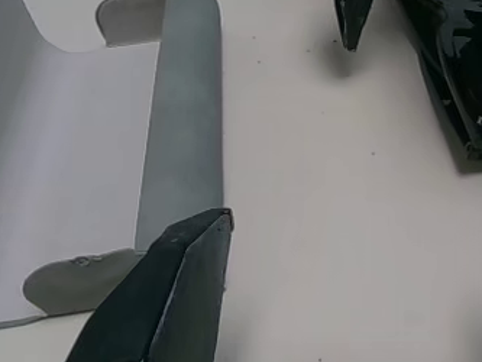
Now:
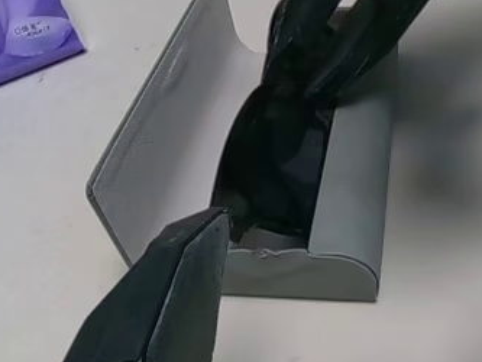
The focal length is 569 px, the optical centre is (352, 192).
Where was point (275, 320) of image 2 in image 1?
hidden
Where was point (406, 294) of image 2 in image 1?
[255, 274]
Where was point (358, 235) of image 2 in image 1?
hidden
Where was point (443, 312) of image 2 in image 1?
[296, 283]
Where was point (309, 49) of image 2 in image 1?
moved
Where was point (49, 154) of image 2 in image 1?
out of view
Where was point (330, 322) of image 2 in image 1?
hidden
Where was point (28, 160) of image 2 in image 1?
out of view
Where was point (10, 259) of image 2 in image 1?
out of view
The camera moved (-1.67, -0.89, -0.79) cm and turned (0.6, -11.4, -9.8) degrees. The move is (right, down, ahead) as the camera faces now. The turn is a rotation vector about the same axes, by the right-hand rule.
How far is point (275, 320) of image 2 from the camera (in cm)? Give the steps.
Same point in image 1: hidden, so can't triangulate
Estimated depth ≈ 18.9 cm
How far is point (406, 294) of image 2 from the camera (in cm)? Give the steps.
Same point in image 1: (255, 274)
Lens distortion: small
Corrected for the turn = (255, 274) rotated by (-0.6, 11.4, 9.8) degrees = (356, 271)
Disparity in x = 356 - 406 = -50 px
Pixels from centre = 356 - 352 = 4 px
Depth = (focal length · move right - pixels from centre · move ahead) / disparity = (569 · (-1.67) - 4 · (-0.79)) / (-50) = (-950.23 - (-3.16)) / (-50) = -947.07 / (-50) = 18.9 cm
